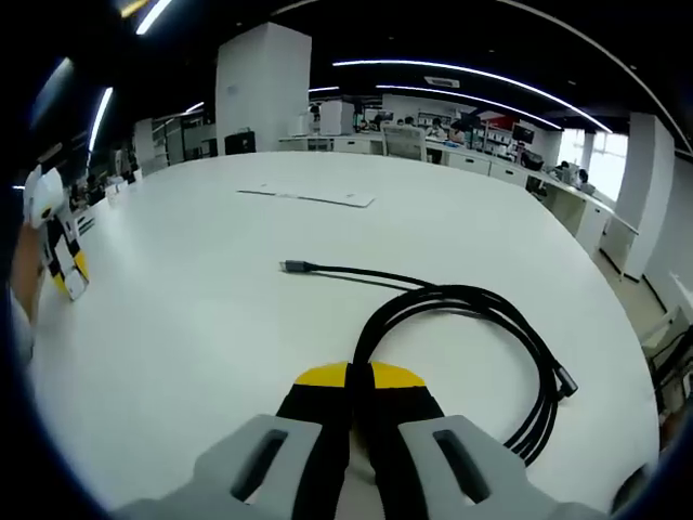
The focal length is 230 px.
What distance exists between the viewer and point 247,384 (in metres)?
0.113

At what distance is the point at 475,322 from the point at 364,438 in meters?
0.124

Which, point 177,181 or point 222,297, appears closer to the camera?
point 222,297

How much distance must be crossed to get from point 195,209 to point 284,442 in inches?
17.98

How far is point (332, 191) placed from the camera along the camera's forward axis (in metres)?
0.415

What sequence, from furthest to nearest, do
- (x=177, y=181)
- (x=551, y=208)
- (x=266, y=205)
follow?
(x=551, y=208), (x=177, y=181), (x=266, y=205)

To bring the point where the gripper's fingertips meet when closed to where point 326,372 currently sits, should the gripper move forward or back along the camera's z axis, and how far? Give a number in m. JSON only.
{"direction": "back", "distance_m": 0.031}

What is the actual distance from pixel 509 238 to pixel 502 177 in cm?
204.7

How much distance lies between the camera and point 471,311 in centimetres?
17.5

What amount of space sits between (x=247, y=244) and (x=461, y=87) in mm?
6251

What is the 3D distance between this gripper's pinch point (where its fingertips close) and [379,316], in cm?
3.3

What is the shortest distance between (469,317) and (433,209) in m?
0.238

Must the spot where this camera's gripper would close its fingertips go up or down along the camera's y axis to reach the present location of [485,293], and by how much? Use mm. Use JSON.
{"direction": "up", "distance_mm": 32}

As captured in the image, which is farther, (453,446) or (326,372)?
(326,372)

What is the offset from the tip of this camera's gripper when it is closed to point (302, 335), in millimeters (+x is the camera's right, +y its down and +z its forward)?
(-50, -7, 22)

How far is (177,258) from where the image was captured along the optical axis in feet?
0.714

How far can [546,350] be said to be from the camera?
121 mm

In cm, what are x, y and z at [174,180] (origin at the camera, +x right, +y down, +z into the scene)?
(-76.0, -34.9, 66.7)

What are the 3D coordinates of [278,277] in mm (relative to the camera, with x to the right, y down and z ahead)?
(-73, 12, 199)

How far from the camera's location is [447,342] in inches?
5.80

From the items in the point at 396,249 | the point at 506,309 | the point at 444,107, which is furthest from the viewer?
the point at 444,107

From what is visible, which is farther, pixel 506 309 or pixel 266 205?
pixel 266 205

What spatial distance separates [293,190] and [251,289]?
289mm

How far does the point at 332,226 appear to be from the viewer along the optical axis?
0.950ft

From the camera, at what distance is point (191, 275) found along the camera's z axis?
193 millimetres

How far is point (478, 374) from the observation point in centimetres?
12.4

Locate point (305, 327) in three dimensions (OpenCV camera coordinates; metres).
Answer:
(-0.038, 0.045, 0.155)
